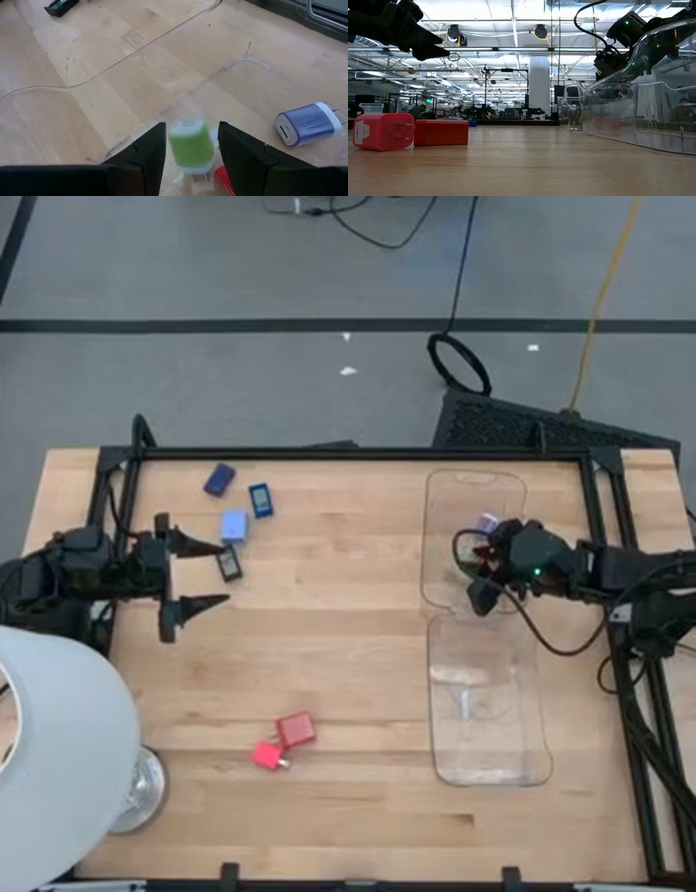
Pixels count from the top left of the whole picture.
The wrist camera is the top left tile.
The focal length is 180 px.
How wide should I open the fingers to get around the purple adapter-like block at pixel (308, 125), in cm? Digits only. 3.1
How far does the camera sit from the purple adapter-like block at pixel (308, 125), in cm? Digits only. 14.4
